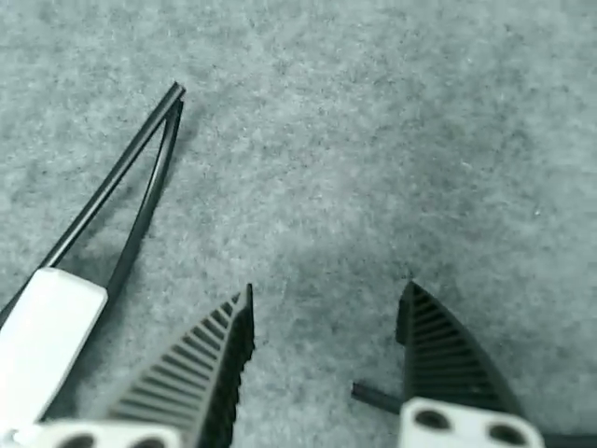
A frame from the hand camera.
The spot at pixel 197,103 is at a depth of 168 mm.
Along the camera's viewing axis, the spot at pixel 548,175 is 161 mm out.
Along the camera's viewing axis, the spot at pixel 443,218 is 160 mm out.
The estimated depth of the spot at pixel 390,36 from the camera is 170 mm.
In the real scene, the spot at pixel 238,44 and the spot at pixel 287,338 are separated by 118 mm, point to point.
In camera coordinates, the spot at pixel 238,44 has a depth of 171 mm.
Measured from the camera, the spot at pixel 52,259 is 151 mm away.
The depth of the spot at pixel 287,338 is 158 mm.
